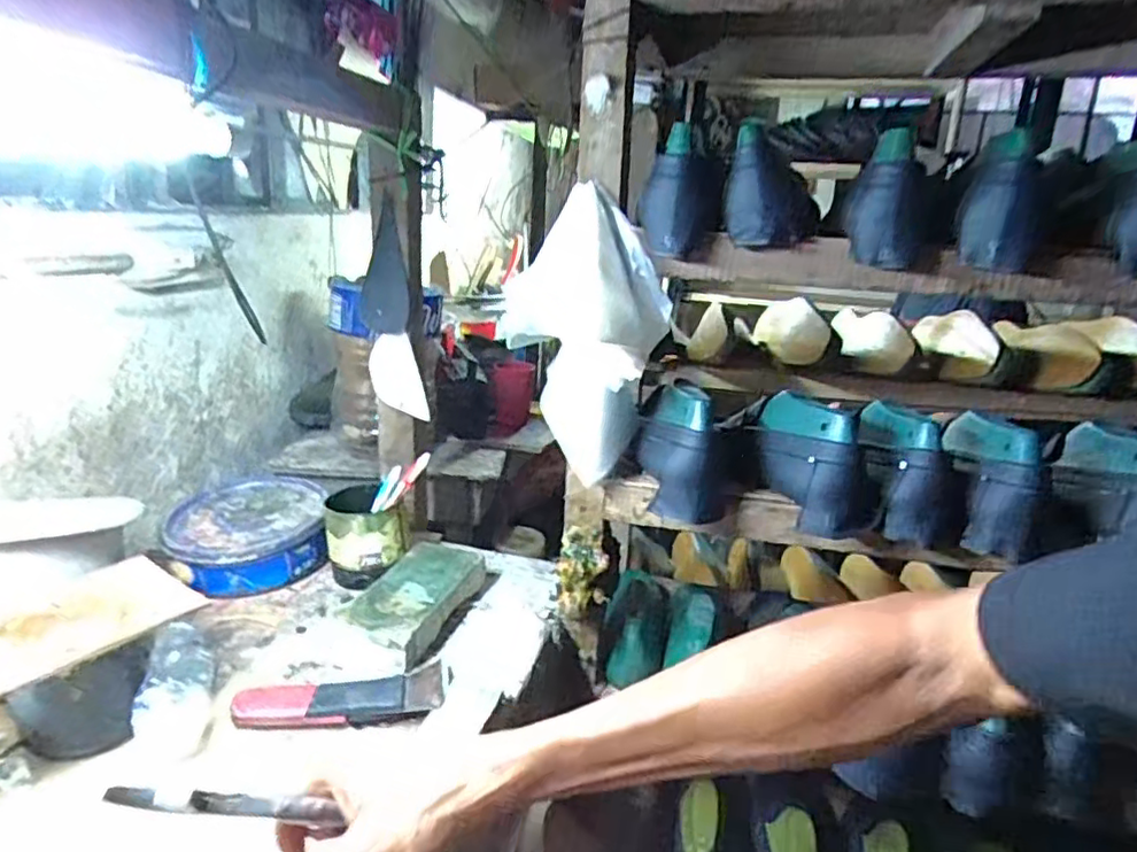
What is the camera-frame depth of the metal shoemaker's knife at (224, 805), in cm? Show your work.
Edges: (106, 790), (345, 817)
Real size parallel to the image plane ~ 13.5 cm
Size in pixels = sqrt((345 - 106)**2 + (817 - 790)**2) = 241 px
Focal length ~ 720 px
Distance from the camera = focal length * real size / size in pixels = 720 * 13.5 / 241 = 40.3 cm
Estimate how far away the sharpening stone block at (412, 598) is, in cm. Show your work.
Edges: (456, 546), (374, 643)
Real size parallel to the image plane ~ 13.6 cm
Size in pixels = sqrt((456 - 374)**2 + (643 - 546)**2) = 127 px
Distance from the camera = focal length * real size / size in pixels = 720 * 13.6 / 127 = 77.1 cm
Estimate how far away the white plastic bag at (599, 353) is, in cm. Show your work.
Edges: (587, 180), (595, 485)
Real size parallel to the image plane ~ 29.4 cm
Size in pixels = sqrt((595 - 587)**2 + (485 - 180)**2) = 305 px
Distance from the camera = focal length * real size / size in pixels = 720 * 29.4 / 305 = 69.4 cm
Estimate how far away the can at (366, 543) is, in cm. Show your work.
Edges: (363, 483), (362, 589)
Real size parallel to the image plane ~ 12.3 cm
Size in pixels = sqrt((363 - 362)**2 + (589 - 483)**2) = 106 px
Distance from the camera = focal length * real size / size in pixels = 720 * 12.3 / 106 = 83.5 cm
